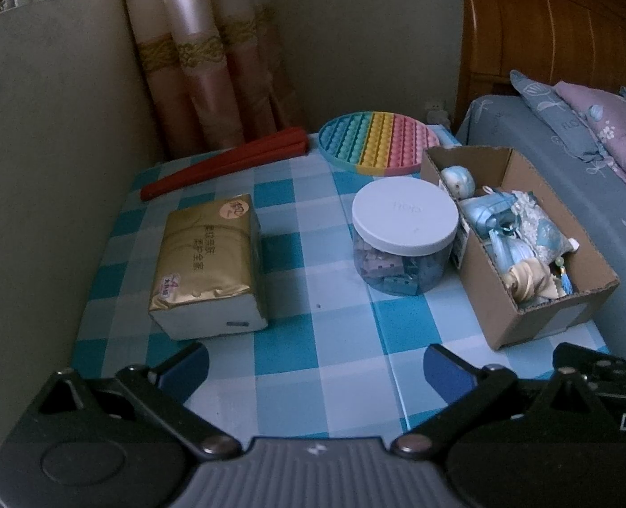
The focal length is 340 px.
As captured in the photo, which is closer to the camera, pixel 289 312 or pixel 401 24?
pixel 289 312

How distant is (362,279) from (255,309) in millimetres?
111

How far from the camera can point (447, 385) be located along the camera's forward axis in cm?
10.7

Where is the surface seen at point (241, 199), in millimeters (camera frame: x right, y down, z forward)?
(-72, -55, 329)

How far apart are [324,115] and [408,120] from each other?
0.696 meters

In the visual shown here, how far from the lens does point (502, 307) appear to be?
8.83 inches

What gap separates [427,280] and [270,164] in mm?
300

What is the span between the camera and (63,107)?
30.6cm

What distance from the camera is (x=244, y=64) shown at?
57.3 cm

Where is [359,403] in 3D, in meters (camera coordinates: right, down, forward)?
(0.036, 0.115, 0.238)

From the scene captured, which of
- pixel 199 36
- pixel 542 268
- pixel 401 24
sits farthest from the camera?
pixel 401 24

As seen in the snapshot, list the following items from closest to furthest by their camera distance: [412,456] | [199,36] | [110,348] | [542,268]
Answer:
1. [412,456]
2. [542,268]
3. [110,348]
4. [199,36]

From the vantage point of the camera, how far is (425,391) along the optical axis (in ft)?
0.780

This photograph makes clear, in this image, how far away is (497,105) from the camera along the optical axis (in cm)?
86.4

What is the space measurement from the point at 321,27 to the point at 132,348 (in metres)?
1.074

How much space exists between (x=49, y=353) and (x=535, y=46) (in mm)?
1442

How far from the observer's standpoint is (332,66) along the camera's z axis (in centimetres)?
102.6

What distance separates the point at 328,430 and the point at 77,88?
1.657 ft

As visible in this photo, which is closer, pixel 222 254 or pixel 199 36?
pixel 222 254

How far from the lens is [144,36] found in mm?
468

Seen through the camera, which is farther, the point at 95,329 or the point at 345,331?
the point at 95,329

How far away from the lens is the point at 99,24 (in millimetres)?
357

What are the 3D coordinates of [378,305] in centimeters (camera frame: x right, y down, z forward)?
(6.0, 4.7, 29.9)
